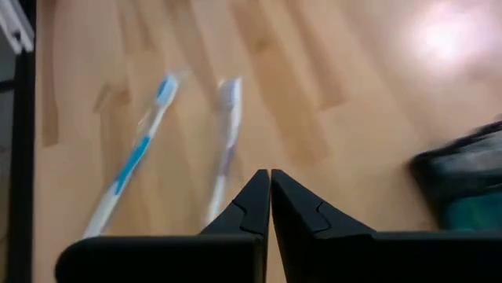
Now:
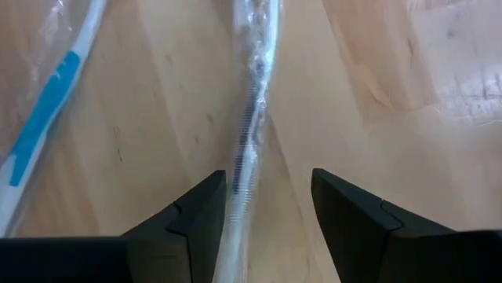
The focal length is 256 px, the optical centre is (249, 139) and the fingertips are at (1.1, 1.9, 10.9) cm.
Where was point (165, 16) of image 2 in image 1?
[190, 118]
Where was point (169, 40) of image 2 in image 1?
[191, 128]
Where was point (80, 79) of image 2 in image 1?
[148, 148]
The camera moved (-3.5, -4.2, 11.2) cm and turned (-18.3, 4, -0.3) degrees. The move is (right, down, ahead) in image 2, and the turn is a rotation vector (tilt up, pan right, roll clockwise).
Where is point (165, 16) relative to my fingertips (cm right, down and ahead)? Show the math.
Match in image 1: (190, 118)
Lens distortion: small
Without the rotation = (190, 118) rotated by (18.3, -4, 0.3) degrees = (165, 29)
Parallax in y = 29 - 16 = 13 px
Pixels from centre = 29 - 139 = -110 px
Depth = (focal length · move down - pixels from centre · move ahead) / parallax = (256 · (-4.2) - (-110) · 11.2) / 13 = (-1075.2 - (-1232)) / 13 = 156.8 / 13 = 12.1 cm
Right of the camera = (x - centre x) · depth / focal length = (165 - 249) · 12.1 / 256 = -4.0 cm
Down from the camera = (y - centre y) · depth / focal length = (16 - 139) · 12.1 / 256 = -5.8 cm
Offset = (right, down, depth) - fingertips = (-4.0, -5.8, 12.1) - (1.1, 1.9, 10.9) = (-5.1, -7.7, 1.2) cm
If I closed now, would that point be between the fingertips? no
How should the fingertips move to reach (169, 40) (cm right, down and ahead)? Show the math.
Match in image 1: (191, 128)
Lens distortion: small
Without the rotation = (191, 128) rotated by (18.3, -4, 0.3) degrees = (167, 40)
Parallax in x = 167 - 169 = -2 px, too small to triangulate
Estimated depth ≈ 12.0 cm
Right of the camera = (x - centre x) · depth / focal length = (169 - 249) · 12.0 / 256 = -3.8 cm
Down from the camera = (y - centre y) · depth / focal length = (40 - 139) · 12.0 / 256 = -4.6 cm
Offset = (right, down, depth) - fingertips = (-3.8, -4.6, 12.0) - (1.1, 1.9, 10.9) = (-4.9, -6.5, 1.1) cm
If I closed now, would that point be between the fingertips? no
